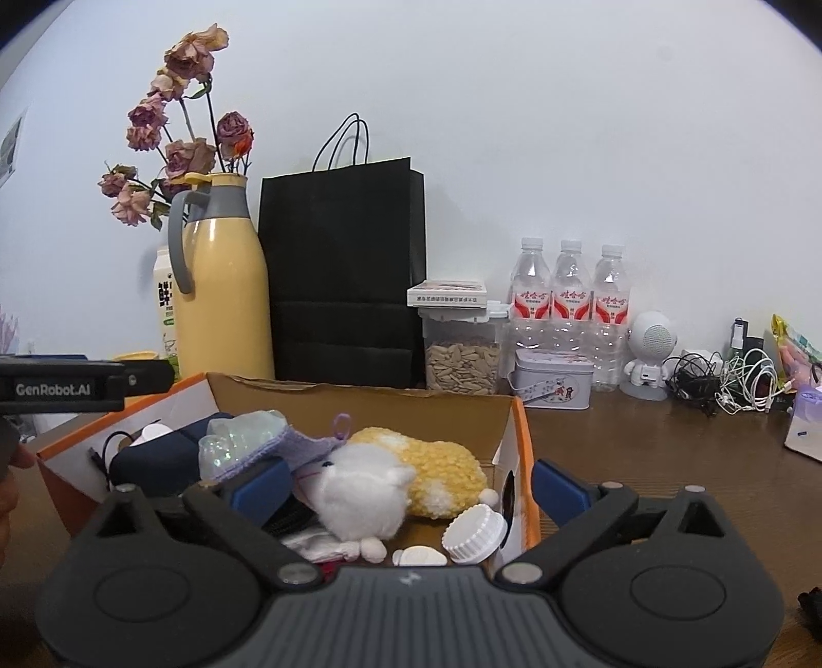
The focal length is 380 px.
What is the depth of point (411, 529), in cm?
25.5
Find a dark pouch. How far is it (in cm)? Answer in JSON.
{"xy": [154, 460], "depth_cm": 20.0}
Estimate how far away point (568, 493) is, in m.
0.105
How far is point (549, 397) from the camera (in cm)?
47.9
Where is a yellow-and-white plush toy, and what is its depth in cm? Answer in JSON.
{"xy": [411, 473], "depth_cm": 19.4}
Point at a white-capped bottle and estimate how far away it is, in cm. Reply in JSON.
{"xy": [475, 535], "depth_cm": 20.5}
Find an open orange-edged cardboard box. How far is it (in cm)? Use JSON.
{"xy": [519, 432], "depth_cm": 25.3}
